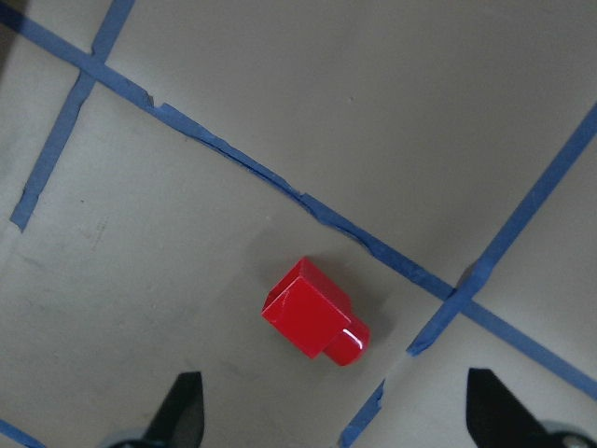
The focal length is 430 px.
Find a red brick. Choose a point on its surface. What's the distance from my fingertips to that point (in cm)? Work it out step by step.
Where the fingertips would meet: pixel (332, 381), depth ≈ 16.0 cm
Red brick: pixel (315, 312), depth ≈ 21.7 cm
Ahead = object depth - fingertip depth = 21.7 - 16.0 = 5.7 cm
Right of the fingertips ≈ -0.4 cm
Down from the fingertips ≈ -1.4 cm
Total distance = sqrt(ahead^2 + right^2 + down^2) = sqrt(5.7^2 + (-0.4)^2 + (-1.4)^2) = 5.9 cm
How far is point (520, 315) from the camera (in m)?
0.242
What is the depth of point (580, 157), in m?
0.218
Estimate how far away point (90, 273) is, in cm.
25.3
